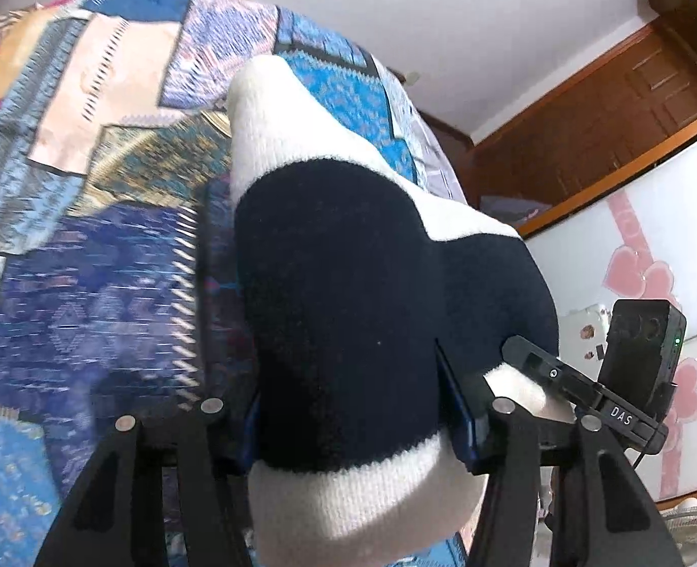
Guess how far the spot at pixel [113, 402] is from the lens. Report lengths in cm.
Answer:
Depth: 14.8 cm.
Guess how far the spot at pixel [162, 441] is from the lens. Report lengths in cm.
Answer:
Depth: 6.4 cm.
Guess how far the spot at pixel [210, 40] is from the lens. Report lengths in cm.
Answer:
Depth: 32.5 cm.
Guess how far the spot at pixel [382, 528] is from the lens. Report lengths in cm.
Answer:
Depth: 6.8 cm.
